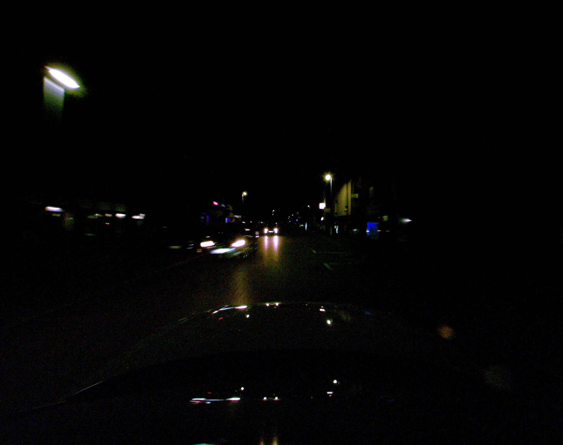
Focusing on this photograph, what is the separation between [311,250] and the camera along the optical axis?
38.9ft

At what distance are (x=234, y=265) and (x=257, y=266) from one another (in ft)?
2.95

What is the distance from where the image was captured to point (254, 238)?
10.8m

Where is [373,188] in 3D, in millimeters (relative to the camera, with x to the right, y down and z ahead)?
(6525, -2375, 15659)

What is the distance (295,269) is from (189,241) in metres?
5.95

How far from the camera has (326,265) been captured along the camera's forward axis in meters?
7.54

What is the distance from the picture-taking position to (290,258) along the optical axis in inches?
364

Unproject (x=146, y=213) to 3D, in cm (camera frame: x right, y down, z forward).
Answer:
(-1208, -67, 1835)

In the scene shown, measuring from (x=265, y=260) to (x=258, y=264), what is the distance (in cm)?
90

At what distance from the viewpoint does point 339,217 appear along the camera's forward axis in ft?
78.6

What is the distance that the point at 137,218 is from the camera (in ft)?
68.8

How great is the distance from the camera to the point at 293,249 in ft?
41.5

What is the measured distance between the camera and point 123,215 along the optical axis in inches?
641

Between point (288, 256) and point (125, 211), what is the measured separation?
14.2m

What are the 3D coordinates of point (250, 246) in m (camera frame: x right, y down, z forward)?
(-1.68, 1.17, 9.97)

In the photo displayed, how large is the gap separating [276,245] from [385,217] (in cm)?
739

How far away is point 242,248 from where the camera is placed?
921cm

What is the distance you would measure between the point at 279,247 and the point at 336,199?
14.0 m
